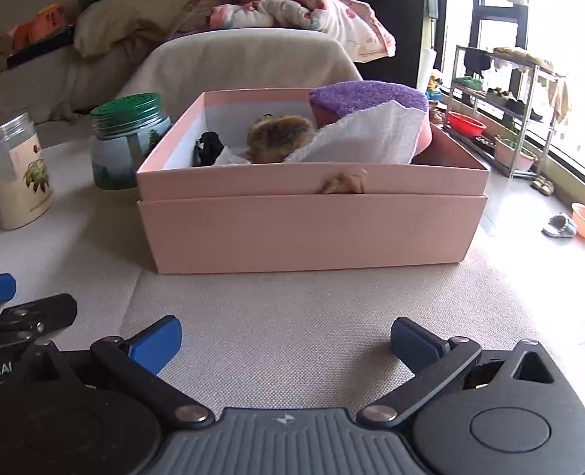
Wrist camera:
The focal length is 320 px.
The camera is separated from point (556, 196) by 160.4 cm.
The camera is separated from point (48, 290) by 16.6 cm.
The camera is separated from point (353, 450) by 4.5 cm.
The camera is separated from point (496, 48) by 160.9 cm.
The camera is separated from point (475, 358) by 7.3 cm.
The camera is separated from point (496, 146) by 183.7 cm.
